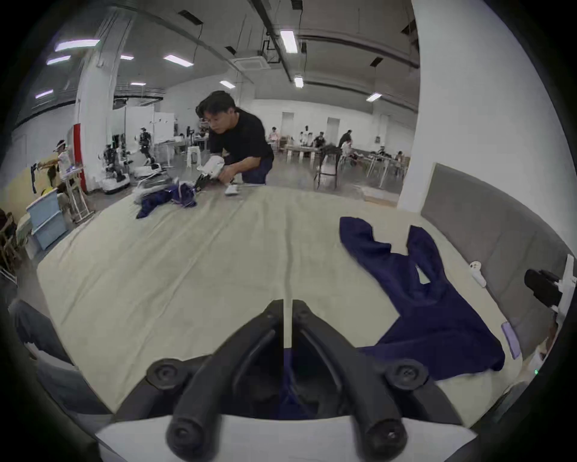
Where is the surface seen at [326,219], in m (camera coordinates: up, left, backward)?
(0.050, -0.156, -0.691)

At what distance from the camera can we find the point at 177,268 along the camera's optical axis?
0.374 m

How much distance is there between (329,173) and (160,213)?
113.56 inches

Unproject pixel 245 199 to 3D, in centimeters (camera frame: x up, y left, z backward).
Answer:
(15.6, 21.0, -79.9)

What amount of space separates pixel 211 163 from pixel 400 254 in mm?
980

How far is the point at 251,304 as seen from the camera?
0.323 m

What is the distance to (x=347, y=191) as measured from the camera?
3.019 m

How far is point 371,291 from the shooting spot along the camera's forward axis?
0.378m

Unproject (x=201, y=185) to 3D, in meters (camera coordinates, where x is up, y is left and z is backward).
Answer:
(0.259, 0.492, -0.858)

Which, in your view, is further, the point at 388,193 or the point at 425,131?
the point at 388,193

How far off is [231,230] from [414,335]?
0.589 meters

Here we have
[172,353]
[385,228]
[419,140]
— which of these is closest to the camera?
[172,353]

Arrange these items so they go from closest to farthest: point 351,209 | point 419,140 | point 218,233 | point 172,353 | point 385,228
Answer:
point 172,353, point 218,233, point 385,228, point 351,209, point 419,140

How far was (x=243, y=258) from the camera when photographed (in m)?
0.440

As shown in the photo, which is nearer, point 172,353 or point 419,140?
point 172,353

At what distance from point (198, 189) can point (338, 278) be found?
0.847 m

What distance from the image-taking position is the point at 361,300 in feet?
1.159

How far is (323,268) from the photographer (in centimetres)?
43.8

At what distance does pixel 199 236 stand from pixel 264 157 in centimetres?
93.3

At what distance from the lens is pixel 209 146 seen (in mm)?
1119

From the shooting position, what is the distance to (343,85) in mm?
5487

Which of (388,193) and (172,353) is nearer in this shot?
(172,353)

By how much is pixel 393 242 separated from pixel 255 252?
0.513 metres
